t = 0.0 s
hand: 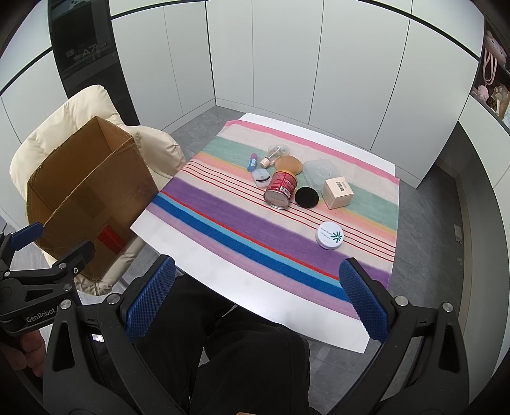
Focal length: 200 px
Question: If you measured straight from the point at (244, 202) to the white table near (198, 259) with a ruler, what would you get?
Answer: 15.3 centimeters

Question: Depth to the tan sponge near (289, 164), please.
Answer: 46.8 centimeters

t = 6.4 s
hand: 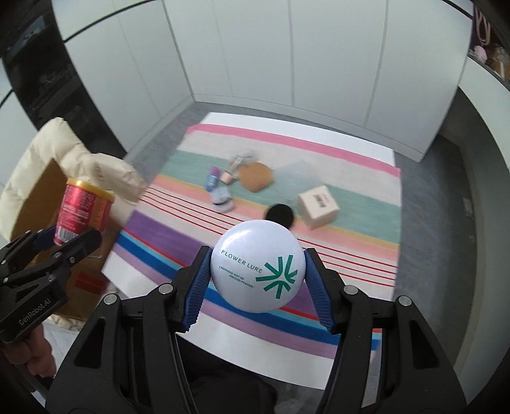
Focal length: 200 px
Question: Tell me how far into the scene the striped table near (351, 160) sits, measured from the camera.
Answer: 39.6 centimeters

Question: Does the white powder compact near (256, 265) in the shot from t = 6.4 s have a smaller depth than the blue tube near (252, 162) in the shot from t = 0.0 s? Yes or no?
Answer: yes

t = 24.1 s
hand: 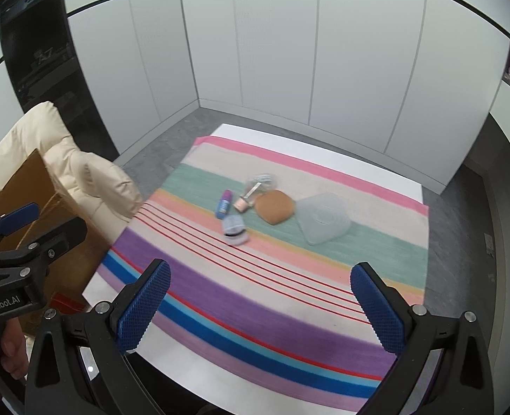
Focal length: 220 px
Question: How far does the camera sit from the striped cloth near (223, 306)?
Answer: 28.7 centimeters

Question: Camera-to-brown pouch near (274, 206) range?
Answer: 36.6 centimeters

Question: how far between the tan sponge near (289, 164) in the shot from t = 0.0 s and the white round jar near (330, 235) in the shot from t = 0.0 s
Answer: 20.4 centimeters

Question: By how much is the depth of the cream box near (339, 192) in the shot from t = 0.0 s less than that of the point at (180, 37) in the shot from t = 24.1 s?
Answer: 65.7 centimeters

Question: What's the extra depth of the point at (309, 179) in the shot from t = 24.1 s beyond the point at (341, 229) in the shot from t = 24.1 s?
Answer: 9.3 centimeters

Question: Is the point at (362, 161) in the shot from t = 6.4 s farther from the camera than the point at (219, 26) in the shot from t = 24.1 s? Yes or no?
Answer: no

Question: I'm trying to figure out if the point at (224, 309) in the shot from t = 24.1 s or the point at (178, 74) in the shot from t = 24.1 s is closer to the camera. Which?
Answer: the point at (224, 309) in the shot from t = 24.1 s

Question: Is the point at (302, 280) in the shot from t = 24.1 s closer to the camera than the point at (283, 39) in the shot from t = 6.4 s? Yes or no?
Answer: yes

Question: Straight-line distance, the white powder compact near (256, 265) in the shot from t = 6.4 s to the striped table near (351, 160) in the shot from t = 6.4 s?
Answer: 38.3 centimeters

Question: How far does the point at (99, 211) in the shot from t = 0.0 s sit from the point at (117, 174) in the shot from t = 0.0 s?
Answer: 8.4 centimeters

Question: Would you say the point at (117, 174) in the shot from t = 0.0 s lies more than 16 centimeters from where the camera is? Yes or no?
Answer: yes

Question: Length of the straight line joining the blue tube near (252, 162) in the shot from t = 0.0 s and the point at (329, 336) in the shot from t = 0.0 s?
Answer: 40.7 centimeters

